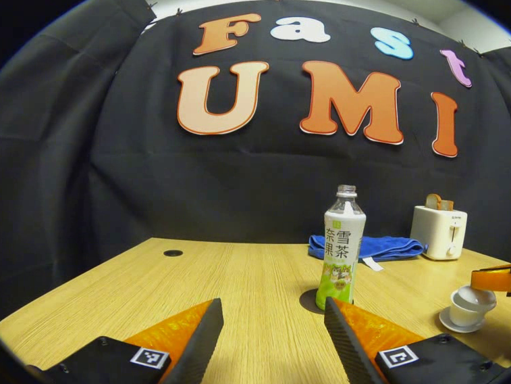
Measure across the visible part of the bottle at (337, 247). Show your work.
True span ≈ 5.5 cm
Edges: (323, 246), (360, 249)
Span in the image = √((360 − 323)² + (249 − 246)²) = 37 px
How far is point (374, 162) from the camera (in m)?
0.666
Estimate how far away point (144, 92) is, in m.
0.583
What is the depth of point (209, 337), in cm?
11.7
